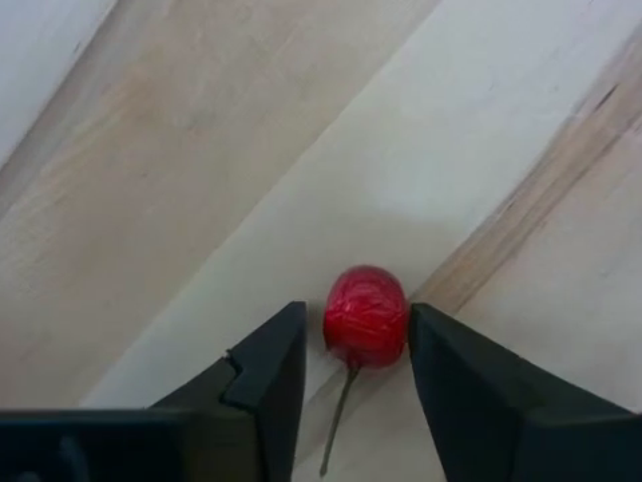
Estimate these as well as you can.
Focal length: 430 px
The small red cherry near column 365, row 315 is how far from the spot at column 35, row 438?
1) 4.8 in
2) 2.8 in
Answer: 2)
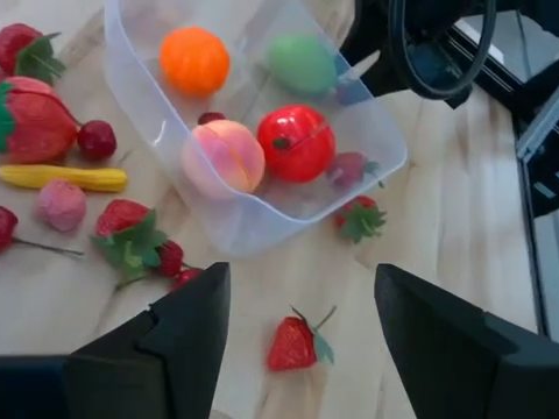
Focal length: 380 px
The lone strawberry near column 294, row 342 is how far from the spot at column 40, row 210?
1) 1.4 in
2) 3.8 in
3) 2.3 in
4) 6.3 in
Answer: 4)
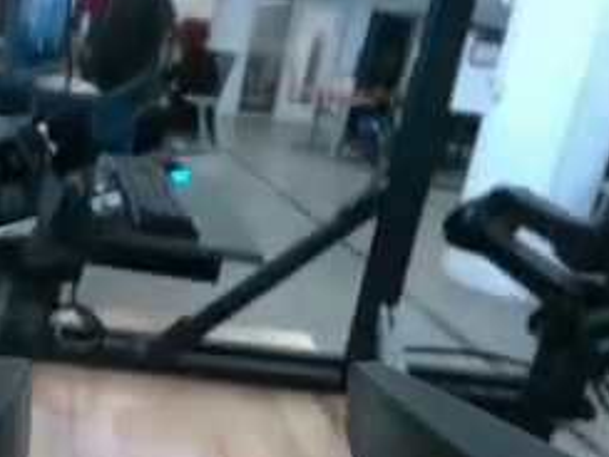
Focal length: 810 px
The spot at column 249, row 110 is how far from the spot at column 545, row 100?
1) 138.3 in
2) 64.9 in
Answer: 2)
